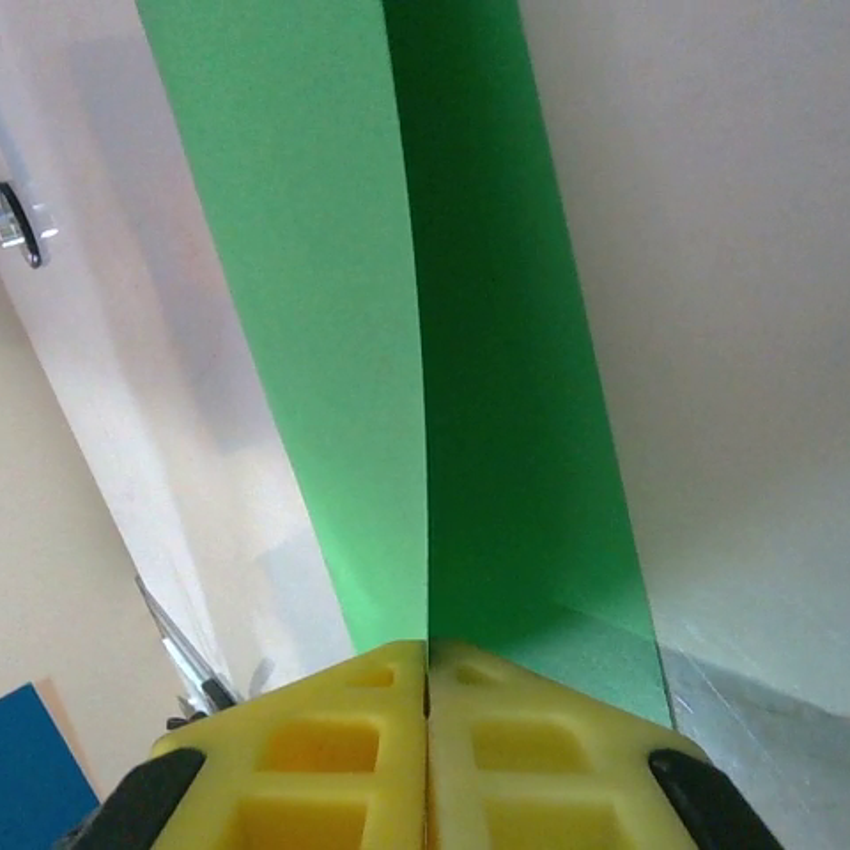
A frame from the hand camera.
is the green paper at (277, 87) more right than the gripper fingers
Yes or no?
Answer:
no
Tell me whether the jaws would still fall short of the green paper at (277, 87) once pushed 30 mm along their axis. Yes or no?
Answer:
yes
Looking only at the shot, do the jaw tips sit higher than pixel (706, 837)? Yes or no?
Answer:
yes
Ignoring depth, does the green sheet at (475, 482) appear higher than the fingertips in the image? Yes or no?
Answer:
yes
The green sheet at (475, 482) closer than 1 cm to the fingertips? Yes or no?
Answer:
no
